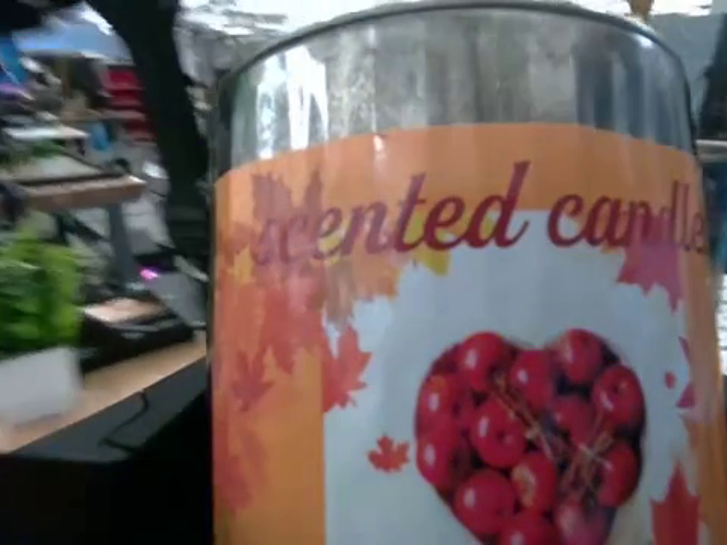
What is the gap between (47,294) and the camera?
433mm

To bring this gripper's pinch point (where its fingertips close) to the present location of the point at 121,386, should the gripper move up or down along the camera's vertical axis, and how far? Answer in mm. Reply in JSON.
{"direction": "down", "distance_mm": 96}

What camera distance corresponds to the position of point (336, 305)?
62 millimetres

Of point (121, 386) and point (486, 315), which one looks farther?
point (121, 386)

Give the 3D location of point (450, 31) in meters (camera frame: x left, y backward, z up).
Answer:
(-0.011, -0.061, 0.031)

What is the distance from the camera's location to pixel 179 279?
0.70 m

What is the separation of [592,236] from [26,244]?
49.7 cm

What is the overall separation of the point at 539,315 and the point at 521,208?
0.01 m

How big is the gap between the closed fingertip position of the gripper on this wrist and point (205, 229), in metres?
0.56

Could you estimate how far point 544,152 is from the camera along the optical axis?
0.06m

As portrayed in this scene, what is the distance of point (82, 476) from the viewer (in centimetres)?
5.2

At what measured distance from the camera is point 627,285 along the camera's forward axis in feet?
0.20

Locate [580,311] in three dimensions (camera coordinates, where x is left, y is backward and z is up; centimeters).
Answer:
(-2.7, -5.9, -0.5)

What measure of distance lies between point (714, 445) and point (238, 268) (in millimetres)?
69

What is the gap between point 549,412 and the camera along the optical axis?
0.06 metres

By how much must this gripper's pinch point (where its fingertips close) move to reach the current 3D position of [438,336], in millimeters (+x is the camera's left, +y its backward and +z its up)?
(9, 50, 10)

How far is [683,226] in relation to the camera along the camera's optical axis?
0.214 feet

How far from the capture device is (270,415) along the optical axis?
2.47 inches

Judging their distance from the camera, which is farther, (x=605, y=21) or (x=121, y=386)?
(x=121, y=386)

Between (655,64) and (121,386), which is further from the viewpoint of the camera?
(121,386)

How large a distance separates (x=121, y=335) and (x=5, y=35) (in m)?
0.39

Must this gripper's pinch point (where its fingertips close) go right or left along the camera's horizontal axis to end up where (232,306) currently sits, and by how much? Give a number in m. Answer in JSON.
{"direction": "left", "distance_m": 0.037}

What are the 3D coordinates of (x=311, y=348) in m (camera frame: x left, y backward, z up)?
(0.006, -0.062, -0.010)

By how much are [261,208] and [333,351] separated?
0.074 feet

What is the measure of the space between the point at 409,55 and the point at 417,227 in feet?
0.07
